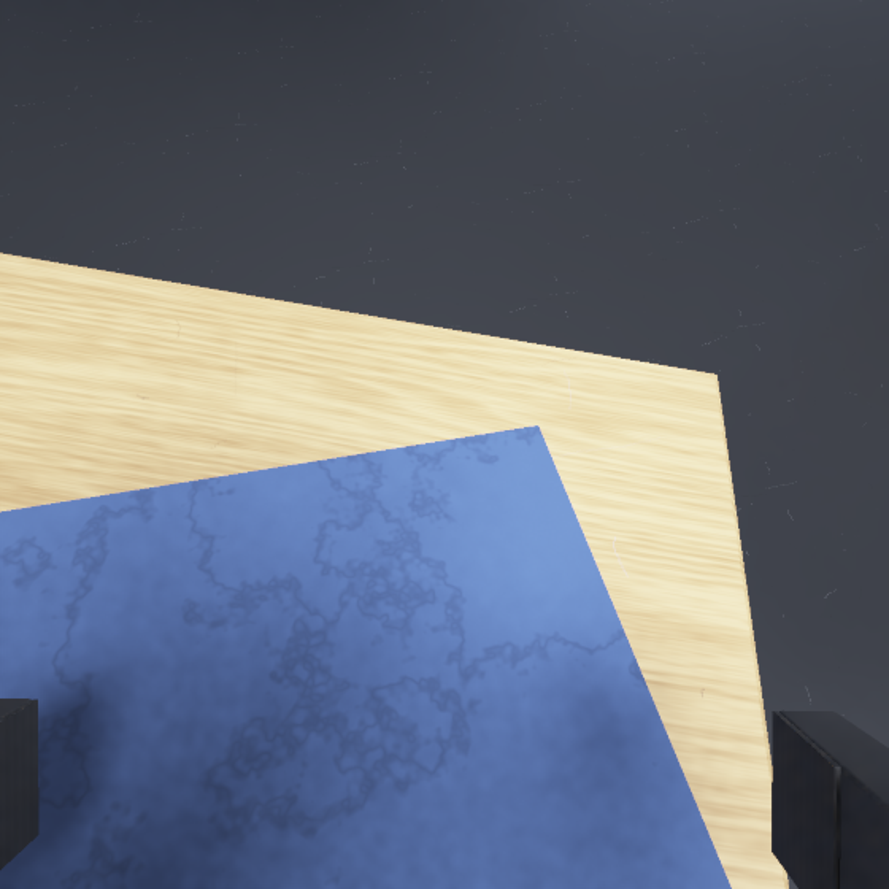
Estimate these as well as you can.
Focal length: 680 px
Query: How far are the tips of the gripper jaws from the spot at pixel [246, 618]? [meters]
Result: 0.063
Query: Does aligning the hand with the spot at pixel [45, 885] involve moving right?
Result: no
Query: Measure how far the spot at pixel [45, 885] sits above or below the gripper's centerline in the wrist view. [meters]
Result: down by 0.029
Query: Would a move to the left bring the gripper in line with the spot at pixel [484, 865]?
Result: no
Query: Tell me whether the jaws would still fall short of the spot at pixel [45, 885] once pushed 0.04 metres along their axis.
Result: no
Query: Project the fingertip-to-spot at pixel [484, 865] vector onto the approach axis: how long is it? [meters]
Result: 0.029
